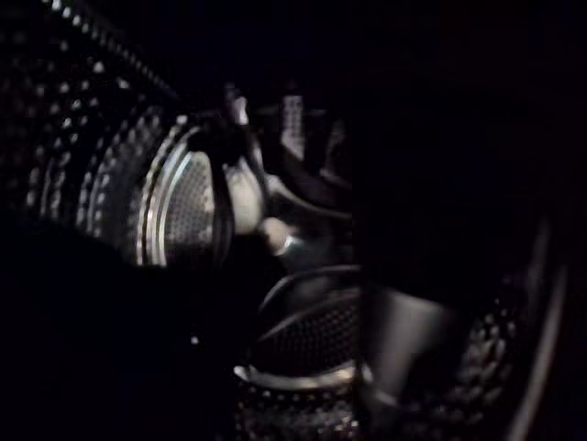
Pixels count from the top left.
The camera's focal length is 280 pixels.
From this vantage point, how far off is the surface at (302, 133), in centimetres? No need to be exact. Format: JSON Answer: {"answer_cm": 9}
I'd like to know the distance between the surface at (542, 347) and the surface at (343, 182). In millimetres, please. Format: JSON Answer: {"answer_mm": 63}
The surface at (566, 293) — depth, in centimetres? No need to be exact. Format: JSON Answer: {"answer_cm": 6}
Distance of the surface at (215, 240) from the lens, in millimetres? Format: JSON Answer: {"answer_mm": 105}
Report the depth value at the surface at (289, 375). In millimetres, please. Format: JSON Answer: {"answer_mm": 110}
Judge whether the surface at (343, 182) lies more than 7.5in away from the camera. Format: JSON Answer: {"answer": false}
